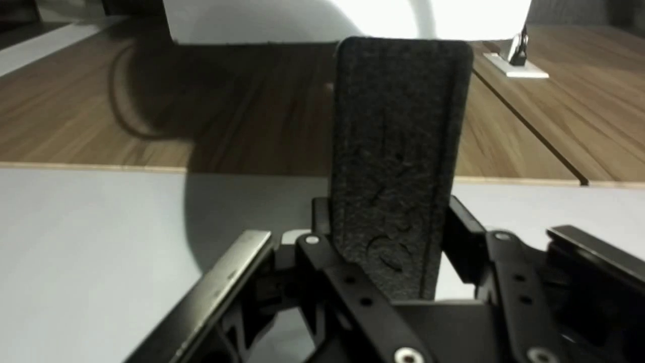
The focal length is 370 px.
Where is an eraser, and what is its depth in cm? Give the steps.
Location: (403, 100)
Endpoints: (331, 166), (454, 172)
Apparent size = sqrt((454 - 331)**2 + (172 - 166)**2) = 123 px
True size ~ 4.9 cm
Distance = focal length * true size / apparent size = 370 * 4.9 / 123 = 14.7 cm
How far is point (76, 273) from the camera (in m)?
0.30
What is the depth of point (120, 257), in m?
0.32
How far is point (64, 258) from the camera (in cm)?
31.7
